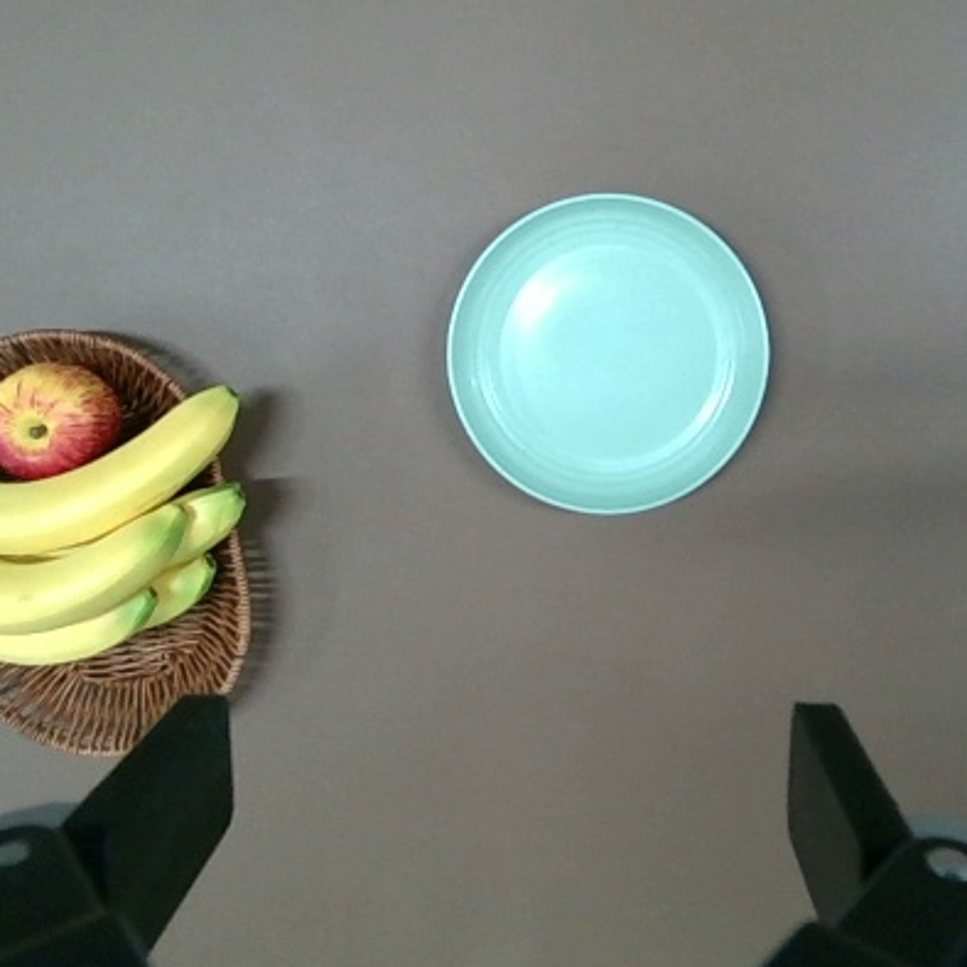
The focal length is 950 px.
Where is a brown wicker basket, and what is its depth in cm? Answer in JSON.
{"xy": [87, 708], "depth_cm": 62.7}
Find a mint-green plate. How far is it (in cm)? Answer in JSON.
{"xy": [609, 352], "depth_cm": 60.7}
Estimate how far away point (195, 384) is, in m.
0.620
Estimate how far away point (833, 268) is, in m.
0.604
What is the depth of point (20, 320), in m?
0.617
